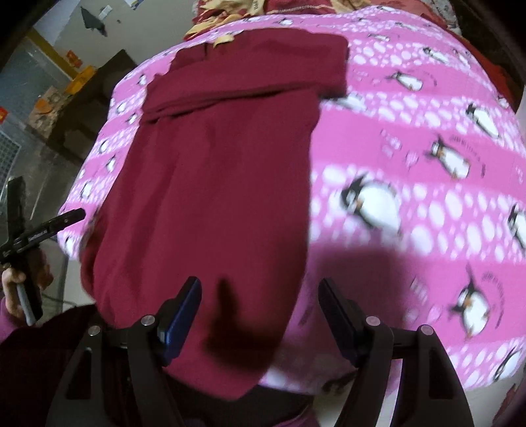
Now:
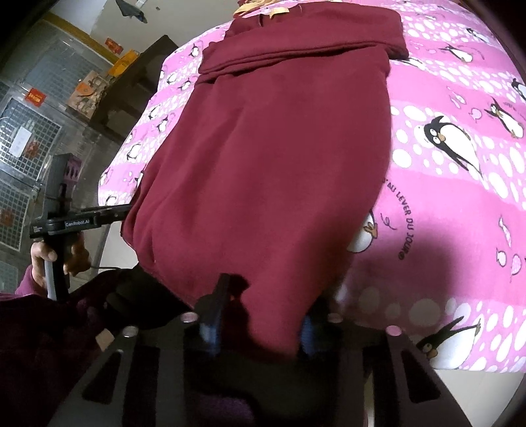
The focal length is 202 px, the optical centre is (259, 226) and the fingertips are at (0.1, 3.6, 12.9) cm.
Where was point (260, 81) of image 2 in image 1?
[196, 127]
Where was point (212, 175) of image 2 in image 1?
[152, 238]
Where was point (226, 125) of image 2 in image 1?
[165, 177]
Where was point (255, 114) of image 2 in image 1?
[190, 167]
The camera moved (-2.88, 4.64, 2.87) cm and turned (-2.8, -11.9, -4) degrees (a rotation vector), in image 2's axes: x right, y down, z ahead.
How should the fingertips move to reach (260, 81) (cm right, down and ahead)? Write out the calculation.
Match in image 1: (196, 127)
Lens distortion: too large to triangulate
Depth ~ 22.1 cm
Right of the camera ~ 0.1 cm
Down from the camera ~ -19.4 cm
Offset = (right, down, depth) - fingertips = (0.1, -19.4, 22.1) - (0.1, 3.6, 12.9) = (0.0, -23.0, 9.2) cm
Between the fingers? no
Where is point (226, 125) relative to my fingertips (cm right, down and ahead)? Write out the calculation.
Match in image 1: (165, 177)
Lens distortion: too large to triangulate
Depth ~ 20.3 cm
Right of the camera ~ -3.7 cm
Down from the camera ~ -11.3 cm
Offset = (right, down, depth) - fingertips = (-3.7, -11.3, 20.3) - (0.1, 3.6, 12.9) = (-3.8, -14.9, 7.4) cm
Between the fingers? no
